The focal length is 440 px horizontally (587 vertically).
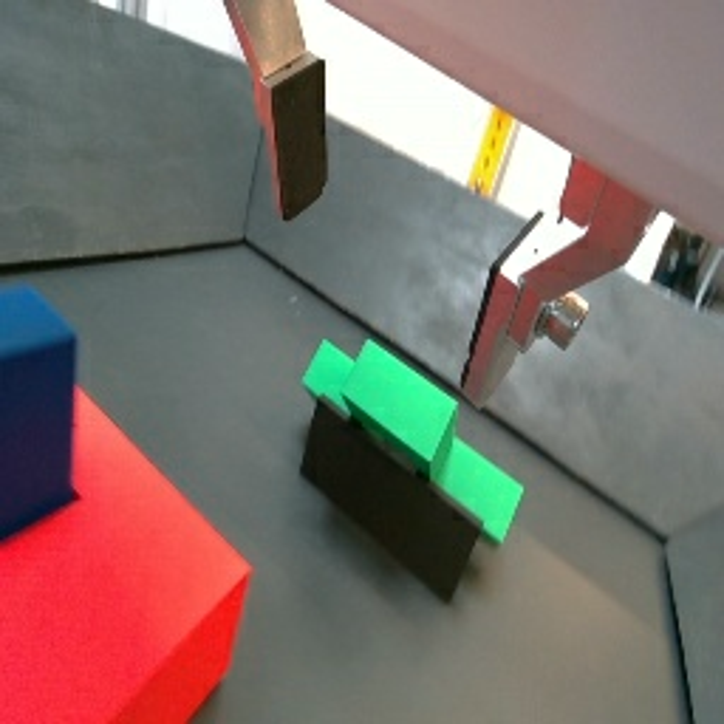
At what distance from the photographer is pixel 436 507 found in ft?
0.868

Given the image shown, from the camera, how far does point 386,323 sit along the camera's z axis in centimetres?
52.9

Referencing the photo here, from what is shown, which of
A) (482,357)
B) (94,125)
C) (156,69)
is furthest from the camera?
(156,69)

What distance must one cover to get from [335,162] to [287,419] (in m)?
0.358

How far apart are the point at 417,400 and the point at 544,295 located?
0.154m

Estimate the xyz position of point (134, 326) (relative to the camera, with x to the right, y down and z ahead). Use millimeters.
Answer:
(-185, -24, 373)

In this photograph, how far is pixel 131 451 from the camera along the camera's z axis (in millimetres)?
197

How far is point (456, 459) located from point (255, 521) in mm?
131

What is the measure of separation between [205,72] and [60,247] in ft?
0.934

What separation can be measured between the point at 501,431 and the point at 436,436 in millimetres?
253

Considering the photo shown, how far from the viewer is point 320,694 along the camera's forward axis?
0.207 meters

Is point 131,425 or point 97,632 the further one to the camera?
point 131,425

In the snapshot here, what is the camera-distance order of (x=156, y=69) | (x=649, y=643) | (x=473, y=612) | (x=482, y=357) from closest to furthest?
1. (x=482, y=357)
2. (x=473, y=612)
3. (x=649, y=643)
4. (x=156, y=69)

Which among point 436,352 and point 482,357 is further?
point 436,352

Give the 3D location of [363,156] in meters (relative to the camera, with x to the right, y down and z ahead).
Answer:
(0.013, -0.215, 0.610)

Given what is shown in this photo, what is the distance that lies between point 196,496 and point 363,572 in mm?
107

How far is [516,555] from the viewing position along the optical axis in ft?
1.079

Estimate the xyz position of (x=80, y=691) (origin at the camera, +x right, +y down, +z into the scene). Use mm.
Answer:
(-79, 71, 126)

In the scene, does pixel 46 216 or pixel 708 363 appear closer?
pixel 46 216

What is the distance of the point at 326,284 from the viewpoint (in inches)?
22.07

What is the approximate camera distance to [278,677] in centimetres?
20.6

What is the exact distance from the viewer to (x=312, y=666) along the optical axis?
0.708 feet

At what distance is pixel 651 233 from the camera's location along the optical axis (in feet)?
1.782
